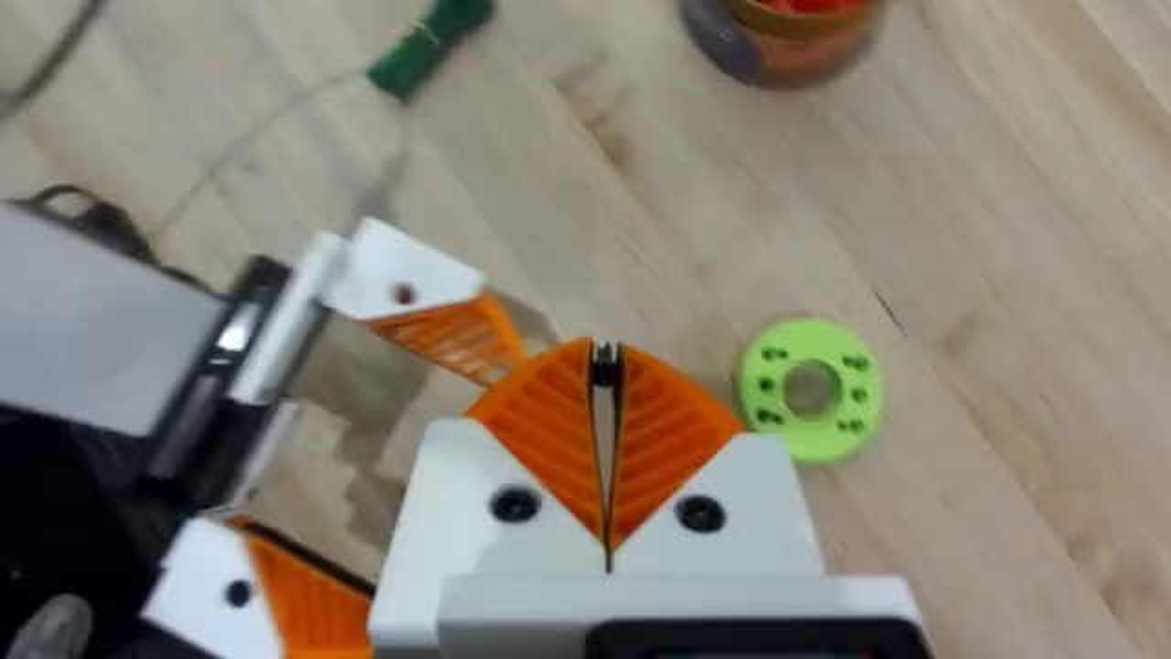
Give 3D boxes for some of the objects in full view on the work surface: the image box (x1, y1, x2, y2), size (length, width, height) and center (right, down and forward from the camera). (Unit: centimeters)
- lime green ring: [739, 319, 886, 463], [9.3, 8.3, 2.1], [14.5, 3.8, 43.3] cm

